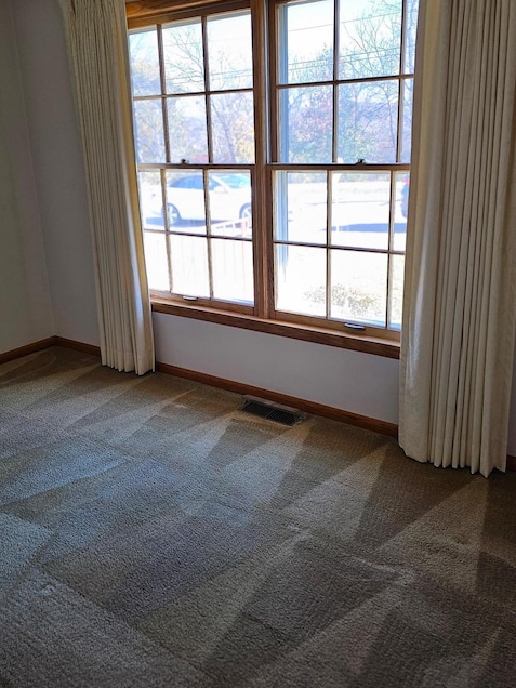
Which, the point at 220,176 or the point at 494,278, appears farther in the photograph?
the point at 220,176

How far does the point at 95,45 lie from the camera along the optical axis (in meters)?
3.08

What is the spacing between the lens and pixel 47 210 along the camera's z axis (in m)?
3.92

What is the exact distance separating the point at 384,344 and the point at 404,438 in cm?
44

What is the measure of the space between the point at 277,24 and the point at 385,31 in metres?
0.56

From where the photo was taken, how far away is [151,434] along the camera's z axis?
2981mm

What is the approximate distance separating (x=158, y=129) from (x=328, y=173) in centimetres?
112

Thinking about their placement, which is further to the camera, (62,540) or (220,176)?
(220,176)

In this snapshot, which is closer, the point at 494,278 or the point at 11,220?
the point at 494,278

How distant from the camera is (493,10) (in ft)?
6.67

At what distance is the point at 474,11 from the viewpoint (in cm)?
207

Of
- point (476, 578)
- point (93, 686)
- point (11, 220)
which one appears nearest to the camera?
point (93, 686)

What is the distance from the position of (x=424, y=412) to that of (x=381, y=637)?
104 centimetres

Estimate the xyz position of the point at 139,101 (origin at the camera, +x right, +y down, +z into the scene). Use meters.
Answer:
(-0.68, -1.40, 3.27)

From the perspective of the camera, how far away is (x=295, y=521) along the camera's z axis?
2.31 metres

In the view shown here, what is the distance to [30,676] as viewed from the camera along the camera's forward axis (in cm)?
170

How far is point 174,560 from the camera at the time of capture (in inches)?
83.8

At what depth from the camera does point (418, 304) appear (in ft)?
8.09

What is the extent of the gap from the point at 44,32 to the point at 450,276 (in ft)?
9.35

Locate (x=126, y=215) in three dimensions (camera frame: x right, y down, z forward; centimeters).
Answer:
(-76, -74, 331)

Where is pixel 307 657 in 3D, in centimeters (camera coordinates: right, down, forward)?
(14, 89, 174)

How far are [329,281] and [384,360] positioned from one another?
18.9 inches

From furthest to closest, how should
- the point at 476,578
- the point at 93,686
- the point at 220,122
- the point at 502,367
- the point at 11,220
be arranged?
1. the point at 11,220
2. the point at 220,122
3. the point at 502,367
4. the point at 476,578
5. the point at 93,686
